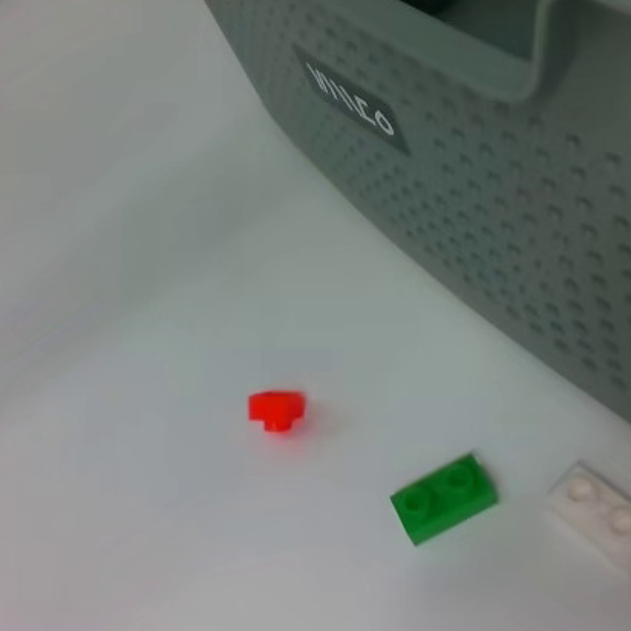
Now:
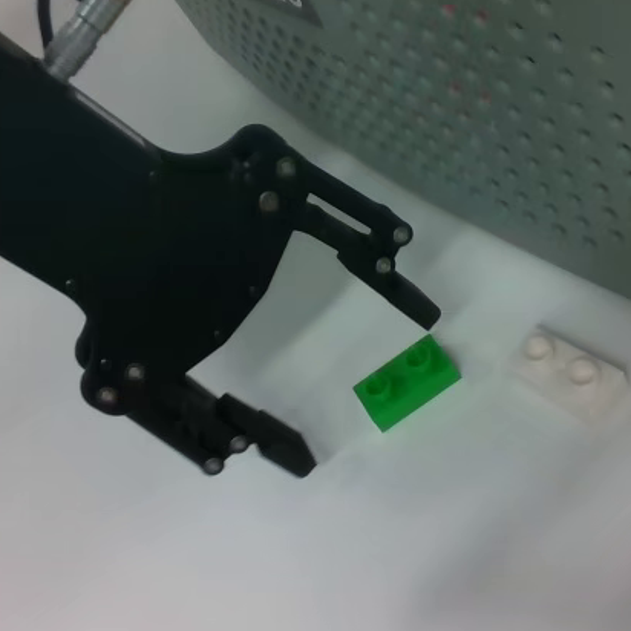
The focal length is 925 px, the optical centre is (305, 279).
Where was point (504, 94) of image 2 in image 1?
[592, 266]
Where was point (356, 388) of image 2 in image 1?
[393, 498]
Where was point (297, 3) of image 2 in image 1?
[389, 131]
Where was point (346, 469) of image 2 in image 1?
[376, 579]
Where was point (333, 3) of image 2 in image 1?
[428, 144]
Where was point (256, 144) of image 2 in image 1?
moved
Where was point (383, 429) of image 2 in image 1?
[417, 543]
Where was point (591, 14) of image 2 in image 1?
out of view
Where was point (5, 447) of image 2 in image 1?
[31, 499]
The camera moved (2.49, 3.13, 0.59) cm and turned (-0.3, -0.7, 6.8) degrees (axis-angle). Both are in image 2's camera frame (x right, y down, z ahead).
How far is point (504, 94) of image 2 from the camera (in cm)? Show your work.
In image 1: (592, 266)
Lens distortion: small
With the camera's turn undone = (592, 266) rotated by (0.3, 0.7, -6.8) degrees = (601, 226)
Parallax in y = 226 - 94 = 132 px
Pixels from centre = 226 - 279 = -53 px
Depth = (focal length × move down - pixels from centre × move ahead) / parallax = (925 × 3.13 - (-53) × 0.59) / 132 = (2895.25 - (-31.27)) / 132 = 2926.52 / 132 = 22.2 cm
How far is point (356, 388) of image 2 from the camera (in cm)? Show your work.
In image 1: (393, 498)
Lens distortion: small
With the camera's turn undone = (393, 498) rotated by (0.3, 0.7, -6.8) degrees = (429, 481)
Parallax in y = 481 - 388 = 93 px
Pixels from centre = 481 - 279 = 202 px
Depth = (focal length × move down - pixels from centre × move ahead) / parallax = (925 × 3.13 - 202 × 0.59) / 93 = (2895.25 - 119.18) / 93 = 2776.07 / 93 = 29.9 cm
